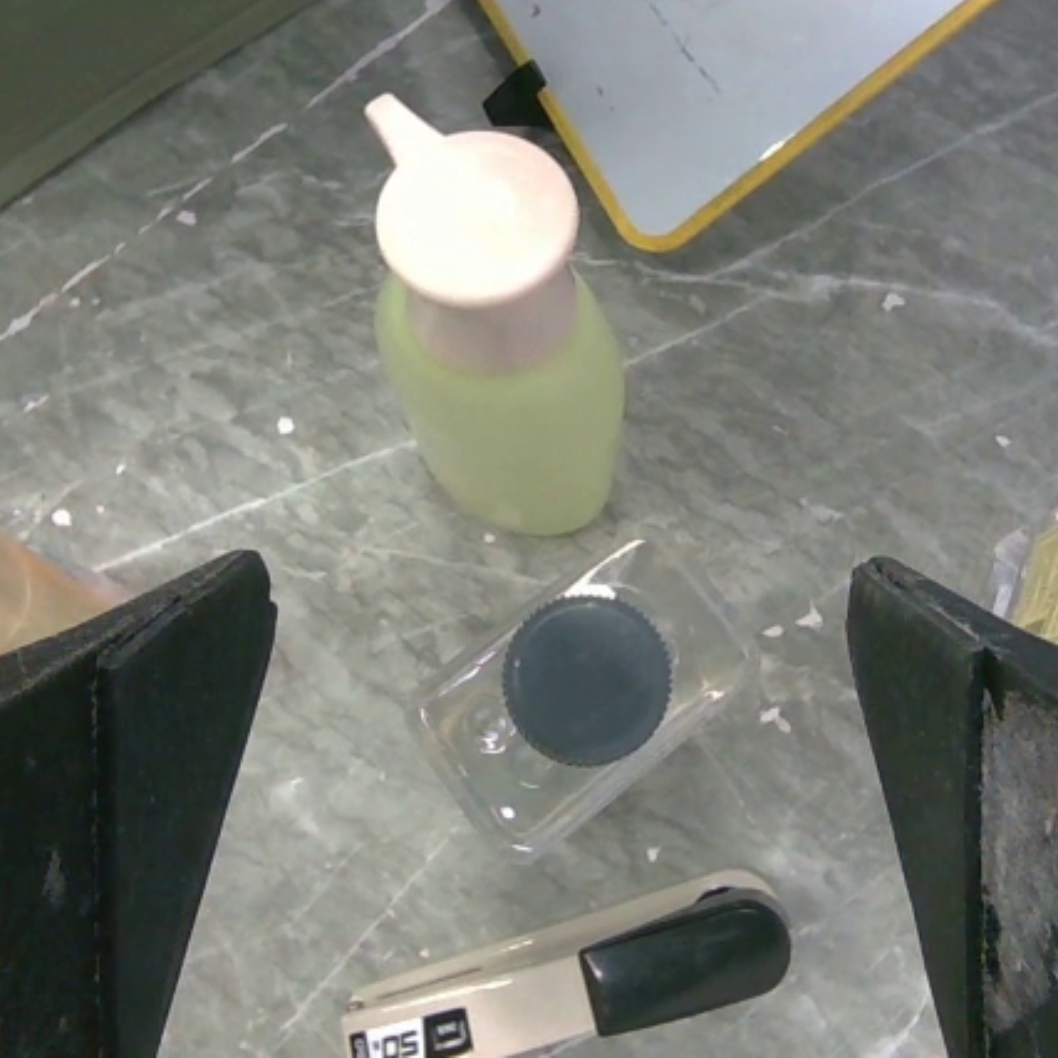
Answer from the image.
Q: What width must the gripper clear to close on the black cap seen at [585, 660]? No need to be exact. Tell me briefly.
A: Somewhere near 34 mm.
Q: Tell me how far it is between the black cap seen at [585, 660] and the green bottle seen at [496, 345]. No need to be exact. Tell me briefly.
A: Around 87 mm.
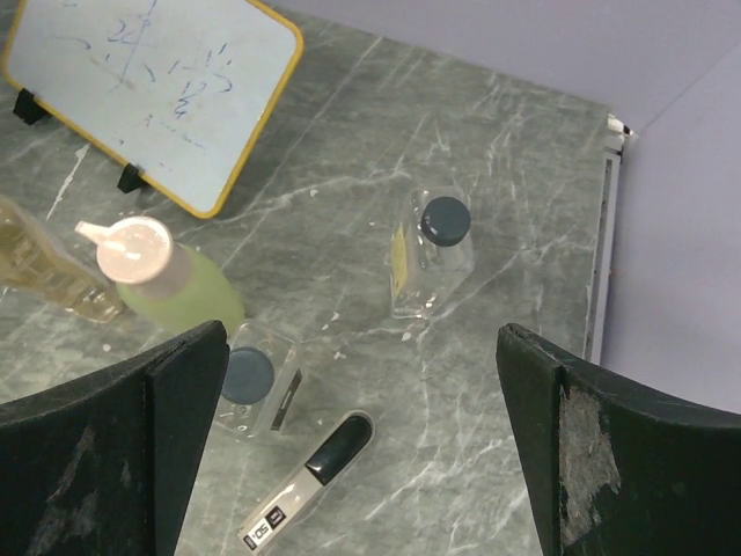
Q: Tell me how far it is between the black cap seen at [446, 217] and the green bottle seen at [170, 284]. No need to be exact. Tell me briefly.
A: Around 202 mm.
